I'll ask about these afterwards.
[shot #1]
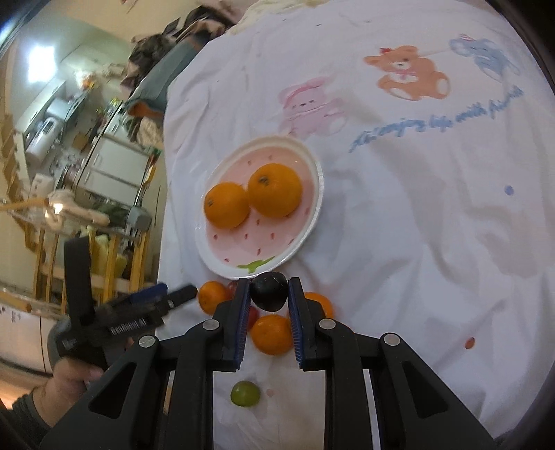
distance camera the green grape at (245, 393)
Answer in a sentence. The green grape at (245, 393) sits 17.5cm from the camera.
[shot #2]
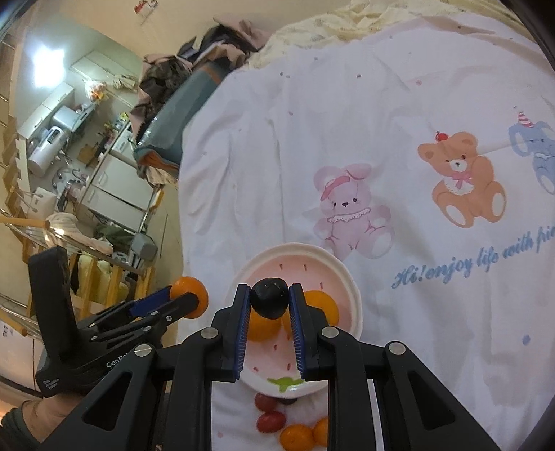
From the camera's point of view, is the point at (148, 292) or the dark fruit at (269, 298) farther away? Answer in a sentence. Depth comparison of the dark fruit at (269, 298) and the point at (148, 292): the farther is the point at (148, 292).
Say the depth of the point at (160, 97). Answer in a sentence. The distance from the camera to the point at (160, 97) comes out to 63.7cm.
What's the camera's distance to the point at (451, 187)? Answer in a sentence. The estimated depth of the point at (451, 187) from the camera is 19.9cm.
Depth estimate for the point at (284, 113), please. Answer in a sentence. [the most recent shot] In camera coordinates, the point at (284, 113) has a depth of 39.9cm.
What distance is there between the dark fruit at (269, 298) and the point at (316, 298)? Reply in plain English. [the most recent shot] Straight-line distance, the dark fruit at (269, 298) to the point at (316, 298): 12.4cm.
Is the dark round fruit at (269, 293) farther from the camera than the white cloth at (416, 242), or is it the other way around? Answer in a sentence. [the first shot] Comparing how far the dark round fruit at (269, 293) and the white cloth at (416, 242) are from the camera, the farther is the white cloth.
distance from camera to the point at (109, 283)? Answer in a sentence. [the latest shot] The camera is separated from the point at (109, 283) by 130.7cm.
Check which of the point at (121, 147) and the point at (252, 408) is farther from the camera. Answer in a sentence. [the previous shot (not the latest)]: Seen from the camera, of the point at (121, 147) and the point at (252, 408) the further one is the point at (121, 147).
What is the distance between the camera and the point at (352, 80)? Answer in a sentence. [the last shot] The distance from the camera to the point at (352, 80) comes out to 36.4cm.
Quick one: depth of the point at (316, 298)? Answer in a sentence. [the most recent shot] Relative to the camera, the point at (316, 298) sits at a depth of 22.3cm.
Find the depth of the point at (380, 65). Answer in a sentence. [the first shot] The range from the camera to the point at (380, 65) is 20.5cm.
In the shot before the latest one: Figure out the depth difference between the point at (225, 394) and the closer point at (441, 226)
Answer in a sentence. From the camera, the point at (225, 394) is more distant than the point at (441, 226) by 6.2cm.
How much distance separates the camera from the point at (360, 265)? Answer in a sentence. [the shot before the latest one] The point at (360, 265) sits 17.8cm from the camera.
